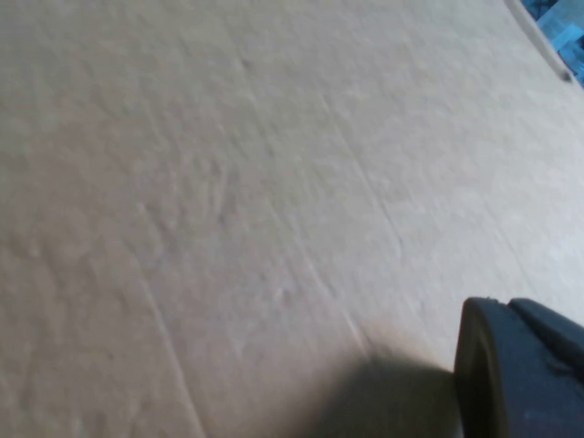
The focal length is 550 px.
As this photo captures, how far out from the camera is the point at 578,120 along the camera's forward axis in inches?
12.42

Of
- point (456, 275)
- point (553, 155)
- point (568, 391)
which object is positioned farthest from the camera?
point (553, 155)

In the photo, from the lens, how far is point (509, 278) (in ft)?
0.719

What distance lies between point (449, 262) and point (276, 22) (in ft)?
0.379

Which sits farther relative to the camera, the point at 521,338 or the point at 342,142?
the point at 342,142

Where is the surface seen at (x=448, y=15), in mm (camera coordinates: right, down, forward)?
(86, -113, 296)

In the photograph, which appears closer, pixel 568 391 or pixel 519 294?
pixel 568 391

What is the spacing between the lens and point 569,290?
23.4 cm

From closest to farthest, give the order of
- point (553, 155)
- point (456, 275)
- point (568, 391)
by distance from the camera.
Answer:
1. point (568, 391)
2. point (456, 275)
3. point (553, 155)

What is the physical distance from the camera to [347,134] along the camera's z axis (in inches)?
8.20

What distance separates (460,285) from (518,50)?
0.600 feet

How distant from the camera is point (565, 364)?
0.292ft

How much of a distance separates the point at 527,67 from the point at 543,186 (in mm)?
91

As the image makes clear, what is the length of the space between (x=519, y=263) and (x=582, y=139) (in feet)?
0.400

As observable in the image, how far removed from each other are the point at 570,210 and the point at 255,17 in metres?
0.171

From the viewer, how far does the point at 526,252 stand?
23.2 cm

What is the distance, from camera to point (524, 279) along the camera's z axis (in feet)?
0.733

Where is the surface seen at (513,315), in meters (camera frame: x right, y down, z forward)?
(0.044, 0.017, 0.109)

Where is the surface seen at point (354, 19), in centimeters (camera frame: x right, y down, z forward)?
(3.1, -9.3, 25.0)

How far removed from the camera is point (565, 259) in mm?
243

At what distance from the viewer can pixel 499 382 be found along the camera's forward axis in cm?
8.4
